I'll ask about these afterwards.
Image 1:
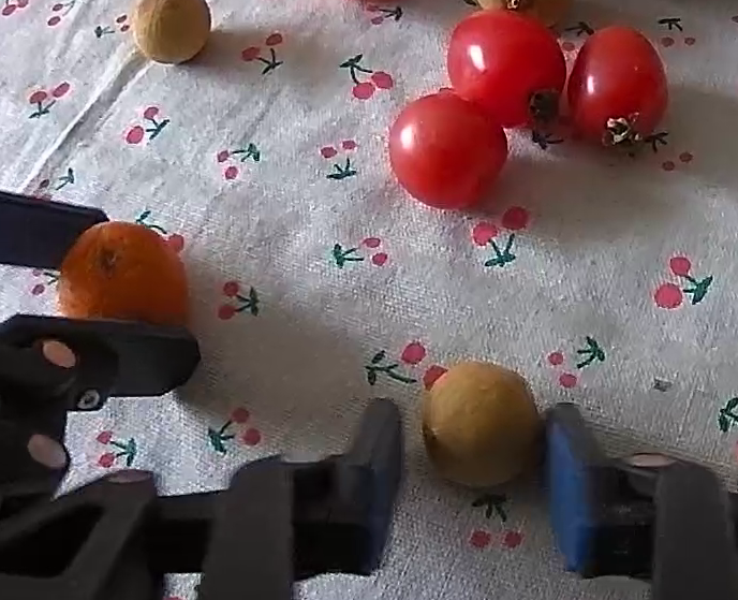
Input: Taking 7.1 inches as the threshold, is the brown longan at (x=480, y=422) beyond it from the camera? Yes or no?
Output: No.
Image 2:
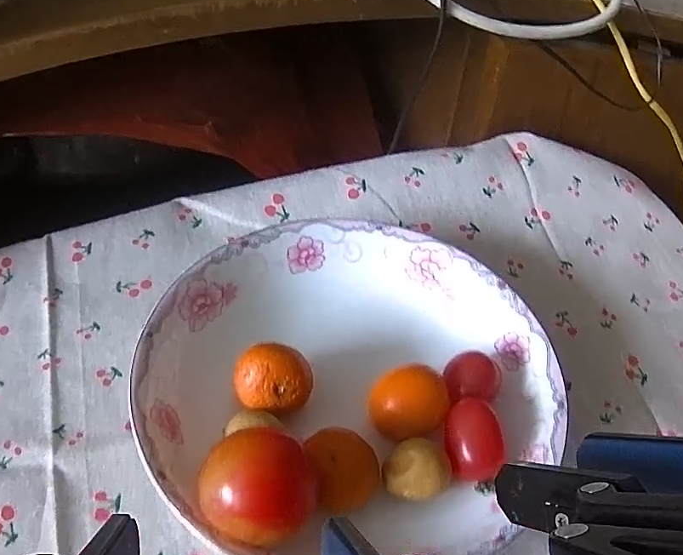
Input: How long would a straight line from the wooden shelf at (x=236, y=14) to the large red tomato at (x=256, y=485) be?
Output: About 9 inches.
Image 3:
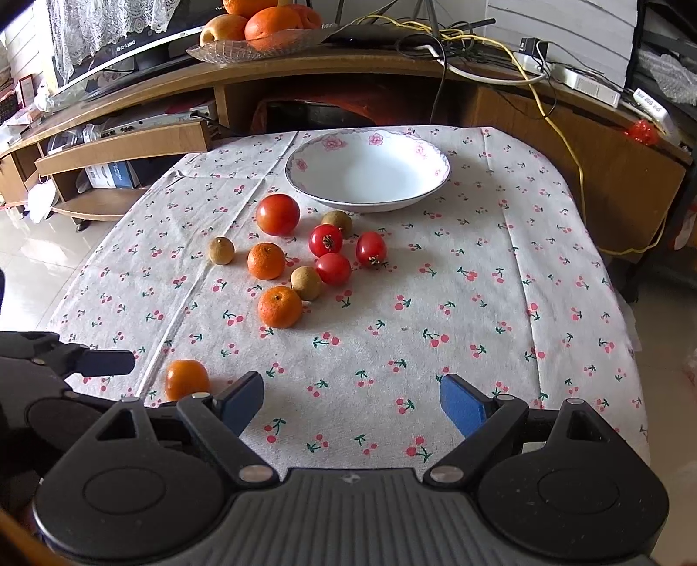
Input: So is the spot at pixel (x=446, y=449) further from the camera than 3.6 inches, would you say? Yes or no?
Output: Yes.
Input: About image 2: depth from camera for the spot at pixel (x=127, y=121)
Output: About 14 inches.
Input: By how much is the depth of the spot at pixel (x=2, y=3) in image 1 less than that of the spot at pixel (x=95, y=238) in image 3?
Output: 19 inches.
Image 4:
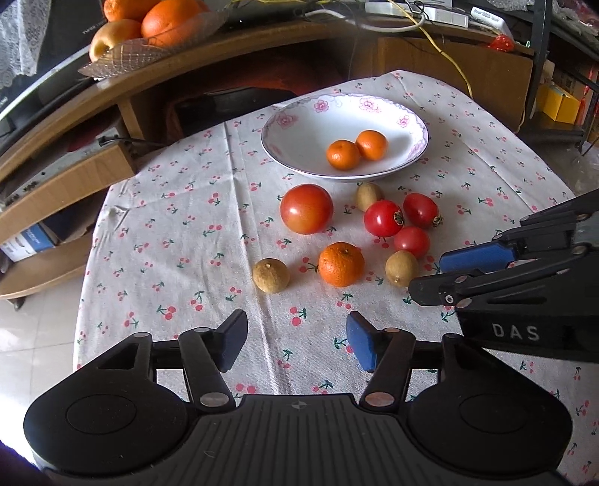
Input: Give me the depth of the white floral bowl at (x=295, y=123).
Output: About 13 inches.
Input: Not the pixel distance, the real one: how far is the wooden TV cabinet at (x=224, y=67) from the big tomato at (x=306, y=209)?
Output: About 16 inches.
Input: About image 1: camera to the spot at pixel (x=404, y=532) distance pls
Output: About 7 inches.
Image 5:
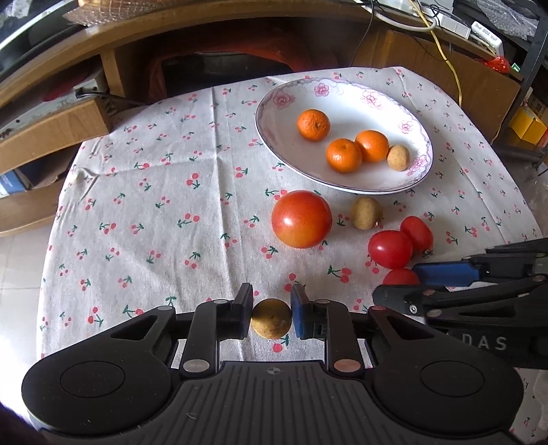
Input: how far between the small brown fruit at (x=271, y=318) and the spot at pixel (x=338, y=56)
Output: About 21 inches.
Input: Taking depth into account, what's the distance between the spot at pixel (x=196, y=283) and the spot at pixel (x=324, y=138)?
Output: About 7 inches.
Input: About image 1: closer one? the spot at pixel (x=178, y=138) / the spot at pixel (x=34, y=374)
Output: The spot at pixel (x=34, y=374).
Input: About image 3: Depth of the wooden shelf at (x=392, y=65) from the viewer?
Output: About 14 inches.
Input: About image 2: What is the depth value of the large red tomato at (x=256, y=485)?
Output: About 8 inches.
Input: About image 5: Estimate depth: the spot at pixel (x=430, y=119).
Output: About 12 inches.
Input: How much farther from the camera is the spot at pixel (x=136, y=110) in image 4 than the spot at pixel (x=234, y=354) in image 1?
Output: 5 inches.
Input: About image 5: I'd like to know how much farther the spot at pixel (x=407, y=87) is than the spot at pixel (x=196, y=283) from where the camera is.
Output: About 5 inches.
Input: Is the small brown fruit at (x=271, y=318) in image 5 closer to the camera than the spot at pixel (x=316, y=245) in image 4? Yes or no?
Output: Yes.
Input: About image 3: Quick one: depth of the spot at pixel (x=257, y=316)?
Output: About 10 inches.
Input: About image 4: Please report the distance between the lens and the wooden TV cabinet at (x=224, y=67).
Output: About 17 inches.
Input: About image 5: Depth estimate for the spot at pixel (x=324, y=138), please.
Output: About 10 inches.
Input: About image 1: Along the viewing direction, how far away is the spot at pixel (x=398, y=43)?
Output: About 9 inches.
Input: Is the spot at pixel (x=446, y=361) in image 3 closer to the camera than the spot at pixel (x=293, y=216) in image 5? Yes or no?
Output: No.
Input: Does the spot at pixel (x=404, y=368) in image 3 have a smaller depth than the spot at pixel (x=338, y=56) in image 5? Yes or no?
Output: Yes.
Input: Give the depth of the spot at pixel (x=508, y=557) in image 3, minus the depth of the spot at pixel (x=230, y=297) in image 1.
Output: -7 inches.
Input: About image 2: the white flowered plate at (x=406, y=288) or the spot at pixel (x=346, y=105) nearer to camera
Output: The white flowered plate at (x=406, y=288).
